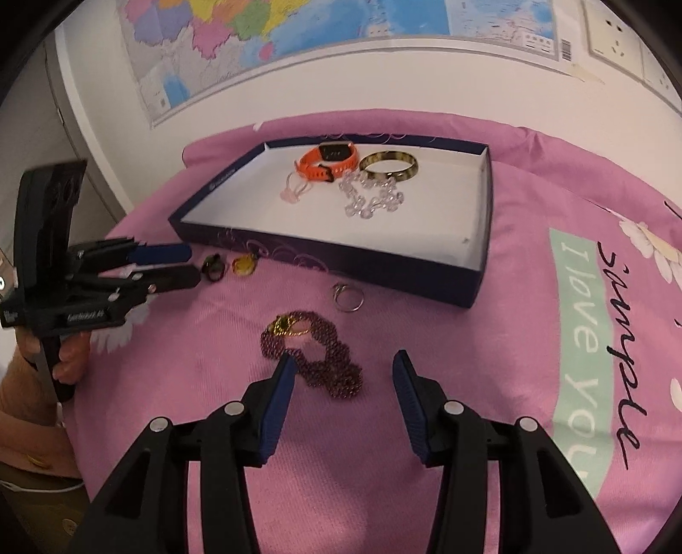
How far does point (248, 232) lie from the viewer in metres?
0.178

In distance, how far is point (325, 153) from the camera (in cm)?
27.8

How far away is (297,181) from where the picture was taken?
0.267 m

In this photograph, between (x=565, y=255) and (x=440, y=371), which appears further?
(x=565, y=255)

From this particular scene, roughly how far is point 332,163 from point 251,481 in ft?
1.020

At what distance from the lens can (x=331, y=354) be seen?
0.140m

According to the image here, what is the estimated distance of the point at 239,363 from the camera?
5.78 inches

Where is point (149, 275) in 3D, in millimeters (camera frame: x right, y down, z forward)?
(-131, -13, 142)

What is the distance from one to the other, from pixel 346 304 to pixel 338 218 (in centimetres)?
8.7

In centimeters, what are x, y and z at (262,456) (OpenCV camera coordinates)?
(-2.3, 4.7, 6.3)

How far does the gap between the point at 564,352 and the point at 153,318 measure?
0.305 meters

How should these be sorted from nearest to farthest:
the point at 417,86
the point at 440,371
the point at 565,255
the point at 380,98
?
the point at 440,371 < the point at 565,255 < the point at 417,86 < the point at 380,98

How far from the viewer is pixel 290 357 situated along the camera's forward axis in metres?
0.114

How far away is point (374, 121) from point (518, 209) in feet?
0.742

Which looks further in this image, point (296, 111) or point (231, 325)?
point (296, 111)

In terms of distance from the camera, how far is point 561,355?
10.7 cm

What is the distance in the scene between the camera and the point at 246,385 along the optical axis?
0.137 meters

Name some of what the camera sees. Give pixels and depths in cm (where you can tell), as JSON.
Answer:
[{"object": "purple beaded bracelet", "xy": [315, 353]}, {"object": "pink cloth", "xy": [490, 384], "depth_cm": 11.1}]
